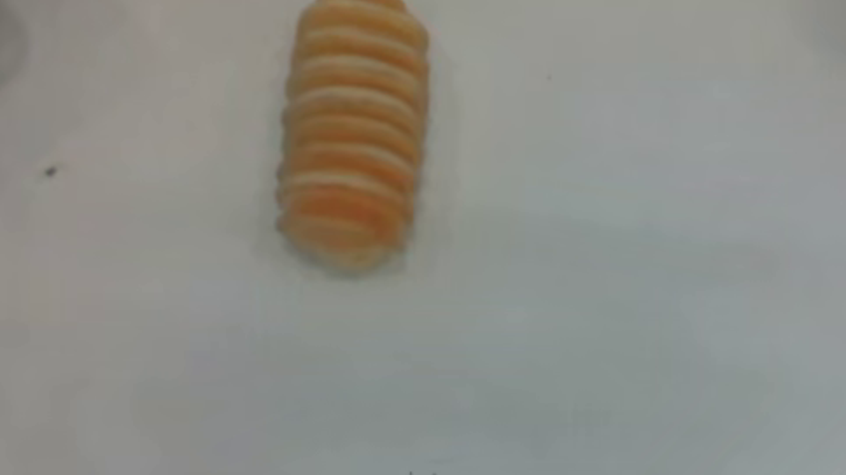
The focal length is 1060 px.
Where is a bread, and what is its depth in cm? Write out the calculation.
Location: (356, 116)
Opposite edges: (283, 121), (423, 135)
Size in pixels = √((423 - 283)² + (135 - 121)²) = 141 px
Actual size ≈ 6.2 cm
Depth = focal length × actual size / size in pixels = 1060 × 6.2 / 141 = 46.6 cm
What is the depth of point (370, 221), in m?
0.45
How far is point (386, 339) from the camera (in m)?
0.47
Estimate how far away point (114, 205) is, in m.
0.49
